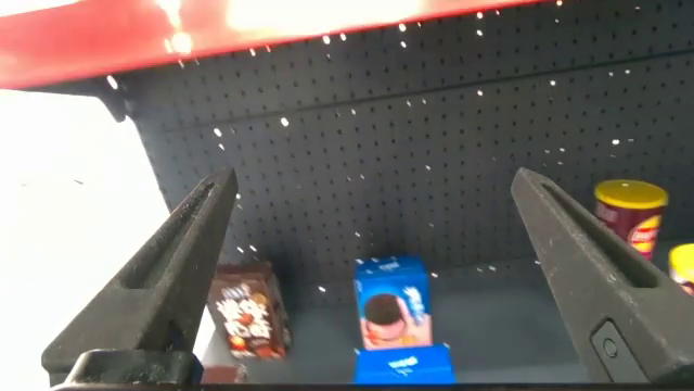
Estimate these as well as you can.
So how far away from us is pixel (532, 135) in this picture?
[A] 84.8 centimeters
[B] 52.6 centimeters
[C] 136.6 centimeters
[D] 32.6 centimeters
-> B
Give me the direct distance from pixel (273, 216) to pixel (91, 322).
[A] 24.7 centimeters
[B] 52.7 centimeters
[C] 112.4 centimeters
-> B
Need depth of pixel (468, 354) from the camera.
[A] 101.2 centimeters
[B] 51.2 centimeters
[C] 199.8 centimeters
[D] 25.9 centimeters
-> B
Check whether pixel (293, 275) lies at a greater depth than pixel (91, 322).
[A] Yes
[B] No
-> A
